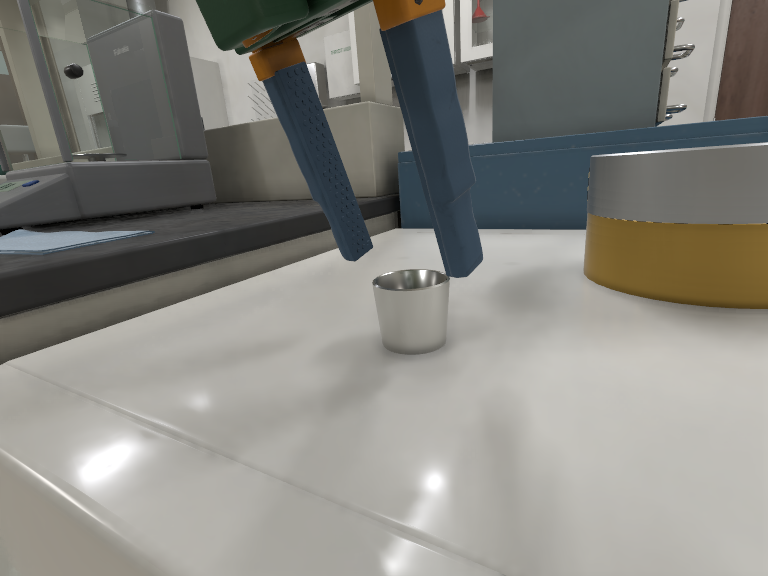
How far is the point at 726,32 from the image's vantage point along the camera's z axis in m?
2.23

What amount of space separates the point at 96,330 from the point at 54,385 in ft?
0.35

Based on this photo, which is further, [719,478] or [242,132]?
[242,132]

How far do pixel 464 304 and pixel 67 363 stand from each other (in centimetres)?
24.7

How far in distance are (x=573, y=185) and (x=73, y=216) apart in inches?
27.02

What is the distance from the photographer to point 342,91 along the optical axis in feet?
10.75

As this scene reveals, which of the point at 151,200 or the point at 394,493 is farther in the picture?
the point at 151,200

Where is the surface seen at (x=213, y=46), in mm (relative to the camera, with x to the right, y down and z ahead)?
(-1712, -2424, 3991)

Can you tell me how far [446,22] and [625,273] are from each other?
9.472 feet

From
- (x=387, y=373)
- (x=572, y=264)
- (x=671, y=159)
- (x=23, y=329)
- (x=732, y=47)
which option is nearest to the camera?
(x=387, y=373)

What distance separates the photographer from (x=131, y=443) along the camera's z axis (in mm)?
154

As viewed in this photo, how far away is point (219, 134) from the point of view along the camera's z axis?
2.636ft

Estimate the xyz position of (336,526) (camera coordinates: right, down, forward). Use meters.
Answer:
(-0.013, 0.066, 0.111)

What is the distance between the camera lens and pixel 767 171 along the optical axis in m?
0.21

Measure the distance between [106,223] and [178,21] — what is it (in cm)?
36.1

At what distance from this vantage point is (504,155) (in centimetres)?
57.1

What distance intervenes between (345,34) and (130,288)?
3445 mm

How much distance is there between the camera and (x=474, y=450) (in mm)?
136

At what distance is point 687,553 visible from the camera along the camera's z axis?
9.6 cm

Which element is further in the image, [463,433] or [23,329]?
[23,329]

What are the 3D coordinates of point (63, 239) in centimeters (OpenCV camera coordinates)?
(-31.1, -4.7, 38.6)

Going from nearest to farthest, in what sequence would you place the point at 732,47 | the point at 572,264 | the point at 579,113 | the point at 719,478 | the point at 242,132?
1. the point at 719,478
2. the point at 572,264
3. the point at 579,113
4. the point at 242,132
5. the point at 732,47

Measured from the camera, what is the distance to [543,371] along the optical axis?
0.601 ft
